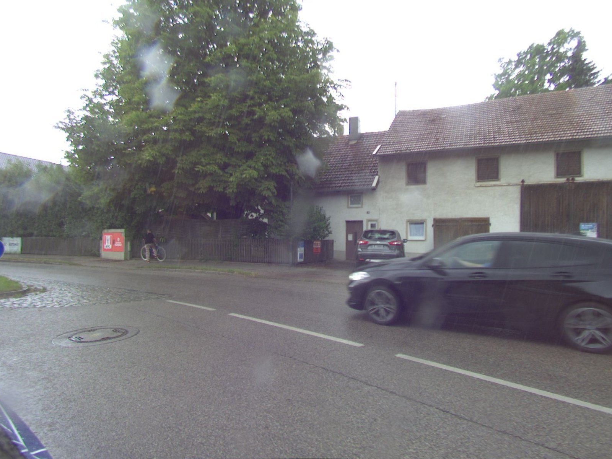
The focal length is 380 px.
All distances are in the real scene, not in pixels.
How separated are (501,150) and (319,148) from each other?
8125 millimetres

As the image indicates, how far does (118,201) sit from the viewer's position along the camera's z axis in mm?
17977

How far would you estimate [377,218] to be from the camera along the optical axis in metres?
19.0

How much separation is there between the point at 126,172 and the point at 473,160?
49.6ft

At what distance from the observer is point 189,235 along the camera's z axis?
18660mm

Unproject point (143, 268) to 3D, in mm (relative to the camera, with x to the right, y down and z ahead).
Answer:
(-6682, 1569, 15764)

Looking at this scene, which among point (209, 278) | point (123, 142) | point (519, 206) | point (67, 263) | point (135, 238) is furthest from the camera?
point (135, 238)

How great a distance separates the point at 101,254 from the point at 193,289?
13.7m

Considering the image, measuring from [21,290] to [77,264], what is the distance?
9.77 metres

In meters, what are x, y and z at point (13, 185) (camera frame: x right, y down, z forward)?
(-17.64, -2.59, 23.25)

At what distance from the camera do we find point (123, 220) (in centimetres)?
2026

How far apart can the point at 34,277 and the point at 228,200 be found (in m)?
7.85

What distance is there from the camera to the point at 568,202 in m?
15.7

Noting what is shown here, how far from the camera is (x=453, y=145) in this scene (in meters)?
17.0

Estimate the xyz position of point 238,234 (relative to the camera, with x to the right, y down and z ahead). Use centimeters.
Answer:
(-305, 22, 1731)

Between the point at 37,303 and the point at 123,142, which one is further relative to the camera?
the point at 123,142

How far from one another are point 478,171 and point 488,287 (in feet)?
44.9

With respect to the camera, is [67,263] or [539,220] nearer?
[539,220]

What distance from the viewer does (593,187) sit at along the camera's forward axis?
15294 millimetres

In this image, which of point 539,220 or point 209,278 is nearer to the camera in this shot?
point 209,278

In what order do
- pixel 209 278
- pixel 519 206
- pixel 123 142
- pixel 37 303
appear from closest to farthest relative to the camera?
pixel 37 303, pixel 209 278, pixel 123 142, pixel 519 206

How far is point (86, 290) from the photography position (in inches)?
398

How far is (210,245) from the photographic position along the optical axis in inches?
703
